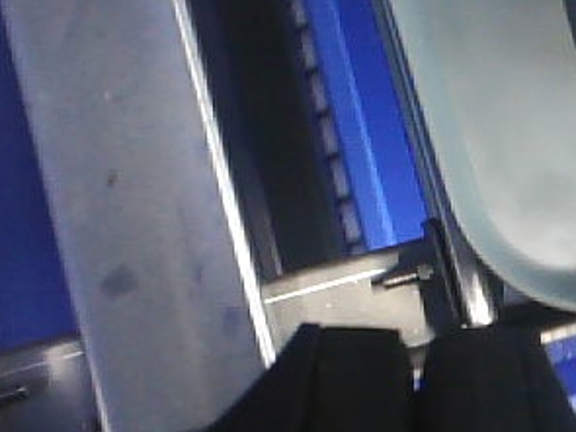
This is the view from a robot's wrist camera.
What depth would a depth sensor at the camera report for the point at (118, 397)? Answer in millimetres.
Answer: About 211 millimeters.
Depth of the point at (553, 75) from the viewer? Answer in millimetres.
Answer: About 214 millimeters.
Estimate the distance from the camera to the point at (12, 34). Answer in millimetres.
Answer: About 220 millimeters.
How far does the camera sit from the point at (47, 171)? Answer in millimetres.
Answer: About 216 millimeters.
